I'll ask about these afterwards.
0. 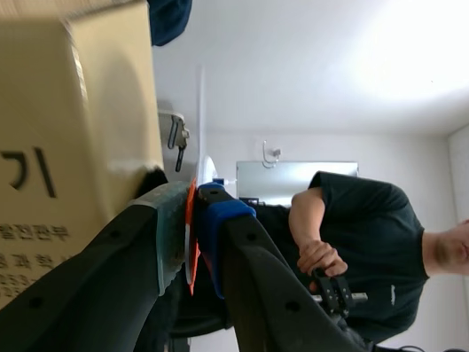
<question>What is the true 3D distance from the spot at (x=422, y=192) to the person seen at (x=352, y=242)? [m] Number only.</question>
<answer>2.11</answer>
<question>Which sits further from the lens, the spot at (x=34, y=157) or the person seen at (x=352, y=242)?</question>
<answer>person seen at (x=352, y=242)</answer>
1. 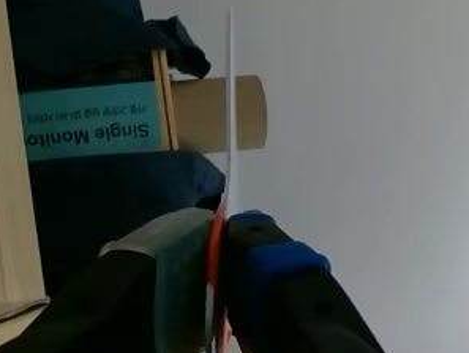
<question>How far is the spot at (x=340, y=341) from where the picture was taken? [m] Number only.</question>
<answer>0.08</answer>
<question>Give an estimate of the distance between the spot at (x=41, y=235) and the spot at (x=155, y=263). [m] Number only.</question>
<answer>0.51</answer>
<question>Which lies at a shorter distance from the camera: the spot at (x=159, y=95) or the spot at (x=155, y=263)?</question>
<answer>spot at (x=155, y=263)</answer>
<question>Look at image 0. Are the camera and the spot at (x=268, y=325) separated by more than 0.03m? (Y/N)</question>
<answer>Y</answer>
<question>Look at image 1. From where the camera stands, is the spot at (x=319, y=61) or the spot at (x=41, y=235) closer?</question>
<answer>spot at (x=41, y=235)</answer>
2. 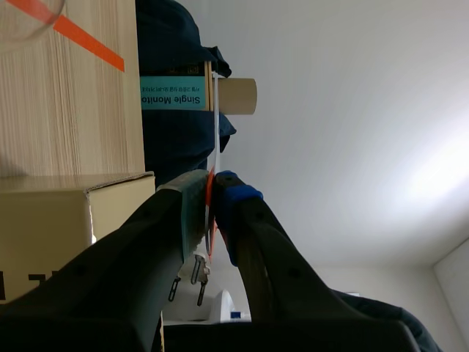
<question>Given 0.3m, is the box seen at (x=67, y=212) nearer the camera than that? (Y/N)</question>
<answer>Y</answer>
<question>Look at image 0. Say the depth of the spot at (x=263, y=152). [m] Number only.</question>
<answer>2.77</answer>
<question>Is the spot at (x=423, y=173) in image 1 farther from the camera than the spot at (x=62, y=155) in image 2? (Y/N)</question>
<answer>Y</answer>
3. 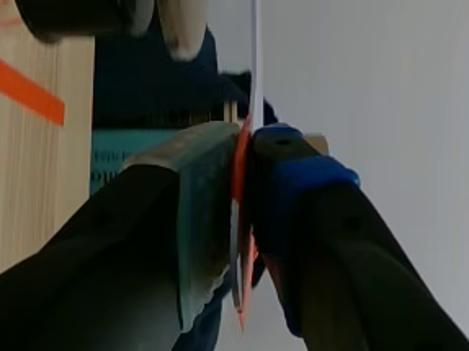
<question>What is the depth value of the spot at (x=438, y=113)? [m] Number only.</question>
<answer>1.10</answer>
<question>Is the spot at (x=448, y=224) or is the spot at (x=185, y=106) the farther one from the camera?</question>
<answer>spot at (x=448, y=224)</answer>
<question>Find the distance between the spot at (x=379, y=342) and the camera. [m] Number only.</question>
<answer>0.07</answer>
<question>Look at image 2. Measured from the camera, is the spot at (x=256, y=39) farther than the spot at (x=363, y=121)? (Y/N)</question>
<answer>N</answer>
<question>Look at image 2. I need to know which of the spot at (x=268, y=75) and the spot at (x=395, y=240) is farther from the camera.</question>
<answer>spot at (x=395, y=240)</answer>
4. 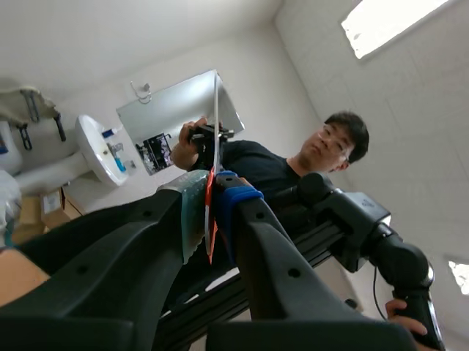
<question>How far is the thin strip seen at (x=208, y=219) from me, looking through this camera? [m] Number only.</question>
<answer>0.12</answer>
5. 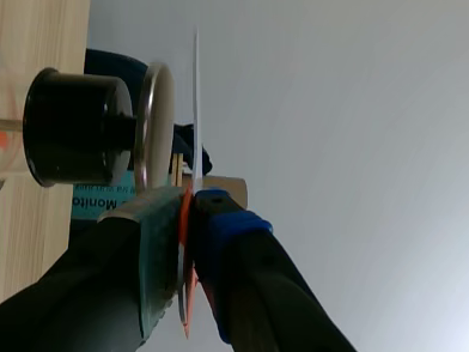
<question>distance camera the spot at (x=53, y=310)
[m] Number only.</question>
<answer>0.07</answer>
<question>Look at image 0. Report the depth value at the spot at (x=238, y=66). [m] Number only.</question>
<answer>1.77</answer>
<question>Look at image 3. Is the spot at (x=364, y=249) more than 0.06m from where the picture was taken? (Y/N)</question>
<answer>Y</answer>
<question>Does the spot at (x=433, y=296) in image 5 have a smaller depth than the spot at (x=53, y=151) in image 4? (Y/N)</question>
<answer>Y</answer>
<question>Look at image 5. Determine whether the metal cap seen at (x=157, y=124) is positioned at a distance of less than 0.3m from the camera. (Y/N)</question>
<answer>Y</answer>
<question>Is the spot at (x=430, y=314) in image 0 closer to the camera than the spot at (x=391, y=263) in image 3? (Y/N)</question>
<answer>N</answer>
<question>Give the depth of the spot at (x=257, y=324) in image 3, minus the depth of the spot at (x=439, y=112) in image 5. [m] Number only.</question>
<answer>0.46</answer>
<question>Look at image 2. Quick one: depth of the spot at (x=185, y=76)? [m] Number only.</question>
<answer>0.56</answer>
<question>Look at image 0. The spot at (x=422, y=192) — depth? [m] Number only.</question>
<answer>2.62</answer>
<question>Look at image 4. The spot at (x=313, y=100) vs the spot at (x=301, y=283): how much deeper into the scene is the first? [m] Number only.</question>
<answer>2.54</answer>
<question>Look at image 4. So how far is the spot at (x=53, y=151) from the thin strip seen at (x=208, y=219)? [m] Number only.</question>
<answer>2.60</answer>
